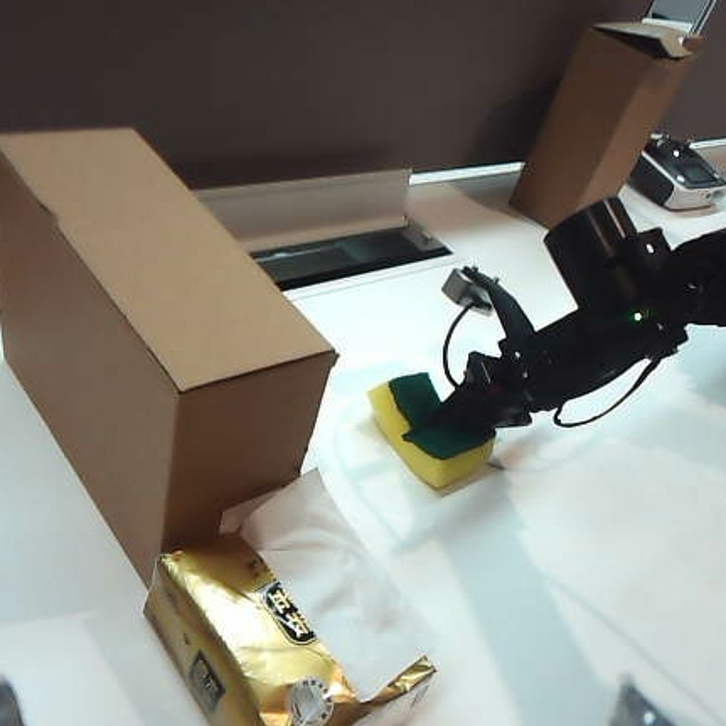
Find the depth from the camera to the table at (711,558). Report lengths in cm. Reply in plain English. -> Along the camera's viewing axis, the table at (711,558) is 64.0 cm out.
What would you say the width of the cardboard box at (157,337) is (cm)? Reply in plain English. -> For the cardboard box at (157,337), the width is 25.9 cm.
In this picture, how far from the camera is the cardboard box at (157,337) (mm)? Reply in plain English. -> The cardboard box at (157,337) has a depth from the camera of 365 mm.
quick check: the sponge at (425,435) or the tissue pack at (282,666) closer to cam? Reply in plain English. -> Of the tissue pack at (282,666) and the sponge at (425,435), the one nearer the lens is the tissue pack.
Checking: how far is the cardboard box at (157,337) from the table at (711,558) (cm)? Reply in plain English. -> The segment joining the cardboard box at (157,337) and the table at (711,558) has a length of 49.5 cm.
